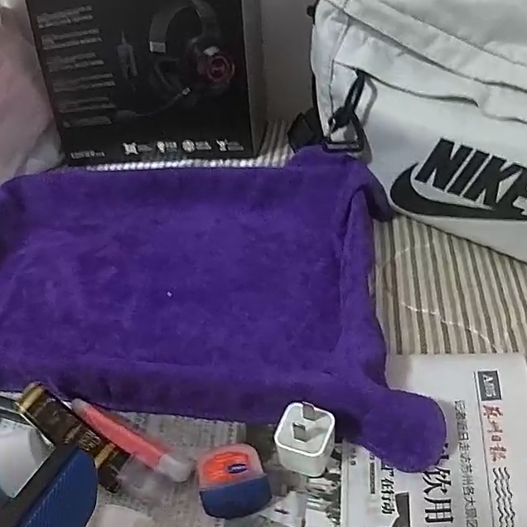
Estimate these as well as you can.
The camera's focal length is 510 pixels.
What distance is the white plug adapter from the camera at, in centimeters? 25.2 centimeters.
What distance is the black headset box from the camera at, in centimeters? 38.3 centimeters.
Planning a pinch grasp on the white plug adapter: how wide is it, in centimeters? 3.0 centimeters.
